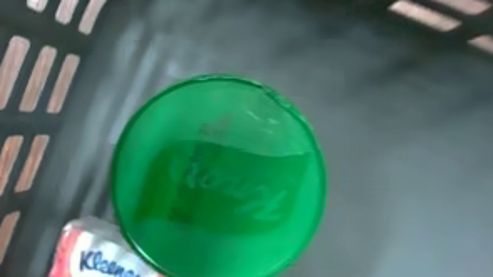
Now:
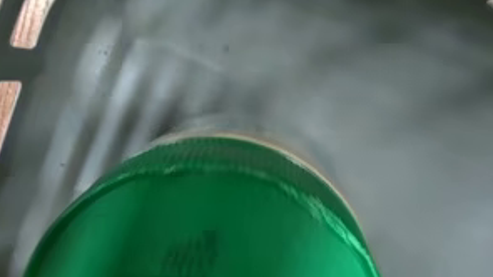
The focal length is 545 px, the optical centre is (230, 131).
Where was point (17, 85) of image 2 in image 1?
[77, 59]
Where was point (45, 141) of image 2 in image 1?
[88, 104]
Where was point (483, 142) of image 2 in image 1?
[393, 106]
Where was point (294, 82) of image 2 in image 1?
[265, 64]
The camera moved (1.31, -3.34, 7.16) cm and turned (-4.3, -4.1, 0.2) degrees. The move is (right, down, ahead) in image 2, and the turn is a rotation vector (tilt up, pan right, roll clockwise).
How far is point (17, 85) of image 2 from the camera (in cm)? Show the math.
Same point in image 1: (77, 59)
Lens distortion: small
Corrected for the turn = (77, 59) rotated by (4.3, 4.1, -0.2) degrees = (116, 19)
Shift in x = 116 - 17 = 99 px
Pixels from centre = 116 - 230 = -114 px
Depth = (focal length * move right - pixels from centre * move ahead) / shift = (545 * 1.31 - (-114) * 7.16) / 99 = (713.95 - (-816.24)) / 99 = 1530.19 / 99 = 15.5 cm
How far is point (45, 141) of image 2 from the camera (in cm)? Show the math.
Same point in image 1: (88, 104)
Lens distortion: small
Corrected for the turn = (88, 104) rotated by (4.3, 4.1, -0.2) degrees = (128, 64)
Shift in x = 128 - 45 = 83 px
Pixels from centre = 128 - 230 = -102 px
Depth = (focal length * move right - pixels from centre * move ahead) / shift = (545 * 1.31 - (-102) * 7.16) / 83 = (713.95 - (-730.32)) / 83 = 1444.27 / 83 = 17.4 cm
